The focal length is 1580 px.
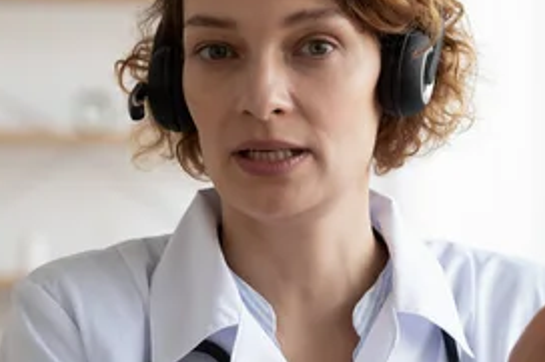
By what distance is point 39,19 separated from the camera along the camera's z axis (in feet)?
16.2

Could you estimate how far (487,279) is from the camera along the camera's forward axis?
5.54 ft

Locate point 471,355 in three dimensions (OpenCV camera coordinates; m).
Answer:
(0.20, 0.18, 1.61)

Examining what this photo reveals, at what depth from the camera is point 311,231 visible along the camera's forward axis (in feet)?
5.23

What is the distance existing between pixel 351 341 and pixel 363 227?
0.13 m

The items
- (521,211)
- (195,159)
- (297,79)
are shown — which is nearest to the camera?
(297,79)

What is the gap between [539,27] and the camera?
4.11 meters

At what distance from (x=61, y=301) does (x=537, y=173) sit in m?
2.77

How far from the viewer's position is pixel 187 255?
1609 mm

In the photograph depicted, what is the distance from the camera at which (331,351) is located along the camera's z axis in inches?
63.1

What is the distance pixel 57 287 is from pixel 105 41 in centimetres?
345

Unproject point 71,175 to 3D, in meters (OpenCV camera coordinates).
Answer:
(-0.63, -0.02, 4.95)

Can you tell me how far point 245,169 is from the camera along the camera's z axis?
58.4 inches

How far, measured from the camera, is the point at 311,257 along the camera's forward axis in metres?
1.61

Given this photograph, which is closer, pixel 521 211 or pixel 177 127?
pixel 177 127

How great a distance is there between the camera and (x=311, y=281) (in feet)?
5.31

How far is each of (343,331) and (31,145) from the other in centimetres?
340

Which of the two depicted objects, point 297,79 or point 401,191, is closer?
point 297,79

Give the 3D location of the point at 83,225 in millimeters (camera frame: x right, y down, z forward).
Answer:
(-590, 138, 4938)

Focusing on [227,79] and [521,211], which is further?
[521,211]

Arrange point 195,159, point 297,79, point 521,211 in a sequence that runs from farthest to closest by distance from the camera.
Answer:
point 521,211, point 195,159, point 297,79

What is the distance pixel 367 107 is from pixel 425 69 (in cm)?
8

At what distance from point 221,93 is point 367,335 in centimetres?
30
